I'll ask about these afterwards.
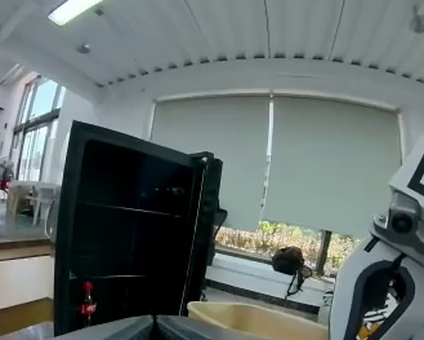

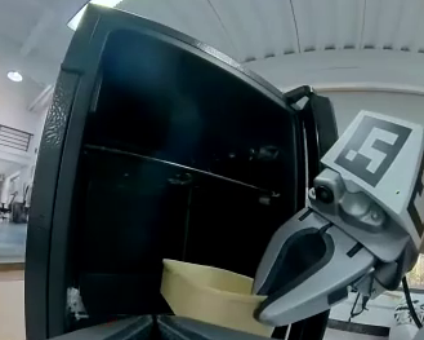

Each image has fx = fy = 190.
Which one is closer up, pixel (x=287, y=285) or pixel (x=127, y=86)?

Pixel (x=287, y=285)

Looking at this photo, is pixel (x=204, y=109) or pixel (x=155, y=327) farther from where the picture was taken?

Pixel (x=204, y=109)

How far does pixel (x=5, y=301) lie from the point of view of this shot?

0.32 m

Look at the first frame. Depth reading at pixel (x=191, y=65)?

2.84 m

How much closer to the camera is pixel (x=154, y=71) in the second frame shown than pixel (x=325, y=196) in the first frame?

2.06 m

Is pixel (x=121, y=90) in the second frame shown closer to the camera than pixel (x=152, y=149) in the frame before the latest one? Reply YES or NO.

YES

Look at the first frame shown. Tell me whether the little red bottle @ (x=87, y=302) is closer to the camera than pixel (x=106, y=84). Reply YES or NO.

YES

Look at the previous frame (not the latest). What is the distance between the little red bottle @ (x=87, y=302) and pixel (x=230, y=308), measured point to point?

0.47 m

